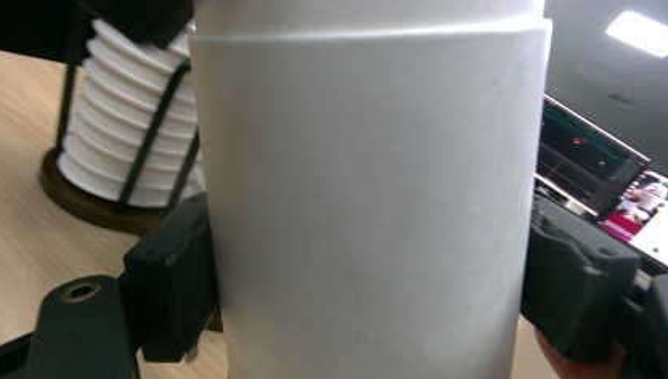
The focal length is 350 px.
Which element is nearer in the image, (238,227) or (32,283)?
(238,227)

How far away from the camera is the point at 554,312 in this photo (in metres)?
0.070

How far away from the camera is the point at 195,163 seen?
0.678ft

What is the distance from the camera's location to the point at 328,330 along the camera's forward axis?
0.060 meters

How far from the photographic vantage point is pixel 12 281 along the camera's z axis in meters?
0.168

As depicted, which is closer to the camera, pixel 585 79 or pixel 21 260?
pixel 21 260

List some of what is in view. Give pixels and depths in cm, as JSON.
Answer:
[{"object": "cup", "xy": [370, 196], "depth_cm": 5.2}]

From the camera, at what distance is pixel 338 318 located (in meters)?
0.059

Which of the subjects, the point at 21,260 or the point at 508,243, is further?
the point at 21,260

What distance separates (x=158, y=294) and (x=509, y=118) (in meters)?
0.066

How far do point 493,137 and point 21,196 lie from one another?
0.271 m

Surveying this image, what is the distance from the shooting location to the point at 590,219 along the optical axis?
5.683 feet

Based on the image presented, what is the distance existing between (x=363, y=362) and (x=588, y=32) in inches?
175.27

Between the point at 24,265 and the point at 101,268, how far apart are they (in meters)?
0.034

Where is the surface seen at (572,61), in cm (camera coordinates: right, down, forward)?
(240.1, -128.6, 350.5)

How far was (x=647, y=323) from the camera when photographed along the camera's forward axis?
0.192 feet

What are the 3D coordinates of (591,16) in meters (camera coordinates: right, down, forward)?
(2.467, -1.653, 3.335)

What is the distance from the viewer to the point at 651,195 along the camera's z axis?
5.390 feet
